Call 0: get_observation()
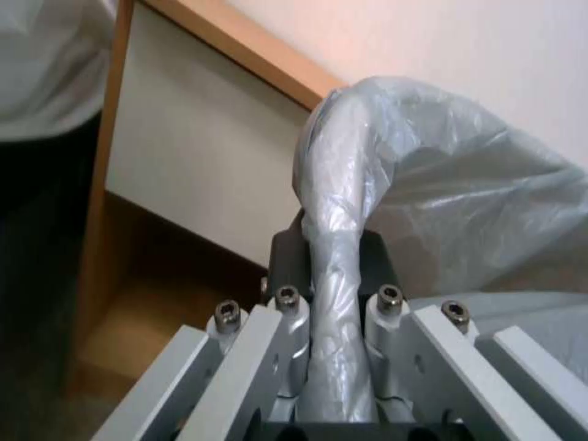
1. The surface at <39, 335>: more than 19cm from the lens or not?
yes
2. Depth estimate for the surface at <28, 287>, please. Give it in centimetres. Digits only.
48.3
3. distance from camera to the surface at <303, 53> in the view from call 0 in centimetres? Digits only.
56.6
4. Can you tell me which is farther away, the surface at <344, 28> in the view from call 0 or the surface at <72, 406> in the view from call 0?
surface at <344, 28> in the view from call 0
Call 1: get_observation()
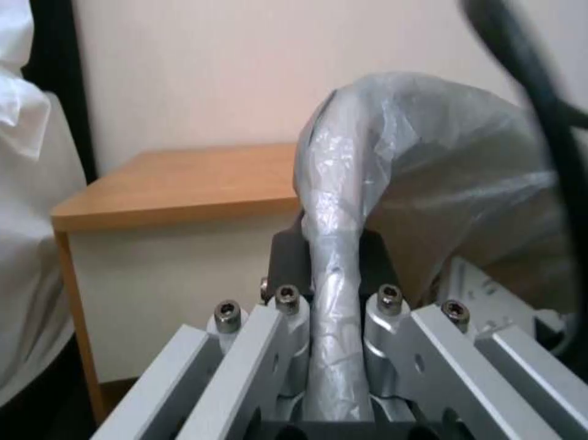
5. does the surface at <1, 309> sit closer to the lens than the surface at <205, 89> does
yes
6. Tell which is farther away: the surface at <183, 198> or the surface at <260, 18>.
surface at <260, 18>
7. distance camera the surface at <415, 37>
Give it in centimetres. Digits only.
63.4
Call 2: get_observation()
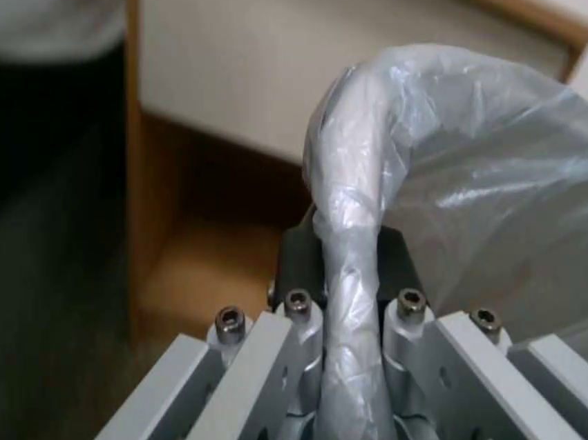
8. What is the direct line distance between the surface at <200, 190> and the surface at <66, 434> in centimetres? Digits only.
32.4
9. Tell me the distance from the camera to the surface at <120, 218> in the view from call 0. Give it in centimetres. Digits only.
39.4
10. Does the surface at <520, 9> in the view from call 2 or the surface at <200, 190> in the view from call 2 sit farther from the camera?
surface at <200, 190> in the view from call 2
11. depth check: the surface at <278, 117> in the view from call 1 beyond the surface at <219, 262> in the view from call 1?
yes
